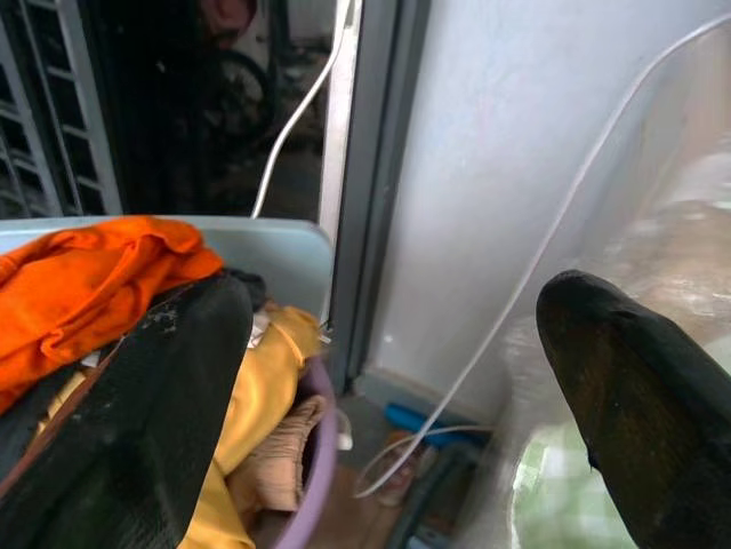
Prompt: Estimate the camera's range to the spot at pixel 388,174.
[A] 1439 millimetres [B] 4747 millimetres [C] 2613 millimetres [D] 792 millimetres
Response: [D] 792 millimetres

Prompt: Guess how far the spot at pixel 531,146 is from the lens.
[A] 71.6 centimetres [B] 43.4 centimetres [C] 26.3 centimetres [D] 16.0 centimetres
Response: [A] 71.6 centimetres

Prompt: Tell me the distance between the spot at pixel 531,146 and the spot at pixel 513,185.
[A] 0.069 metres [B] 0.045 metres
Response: [A] 0.069 metres

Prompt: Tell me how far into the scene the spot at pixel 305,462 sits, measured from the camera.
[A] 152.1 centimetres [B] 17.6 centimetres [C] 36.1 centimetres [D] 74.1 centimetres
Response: [C] 36.1 centimetres

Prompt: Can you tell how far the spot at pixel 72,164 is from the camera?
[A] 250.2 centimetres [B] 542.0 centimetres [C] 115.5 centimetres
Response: [C] 115.5 centimetres

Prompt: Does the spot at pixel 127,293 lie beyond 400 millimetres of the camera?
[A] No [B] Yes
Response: [A] No

